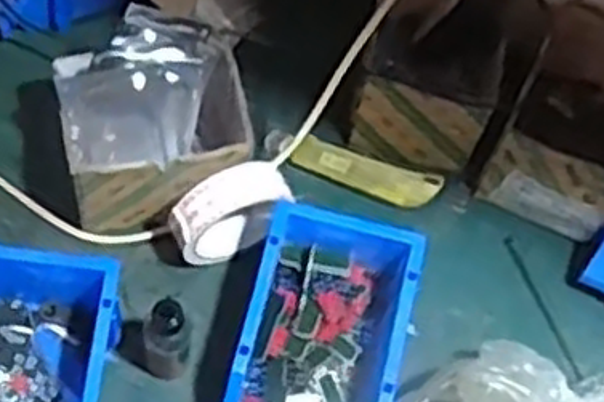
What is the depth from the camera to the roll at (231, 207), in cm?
78.3
